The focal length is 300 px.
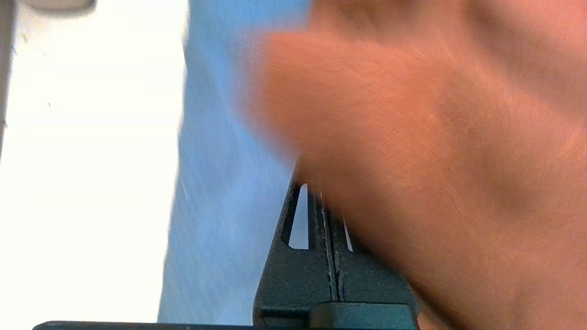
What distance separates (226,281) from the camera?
162 mm

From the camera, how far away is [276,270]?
7.6cm
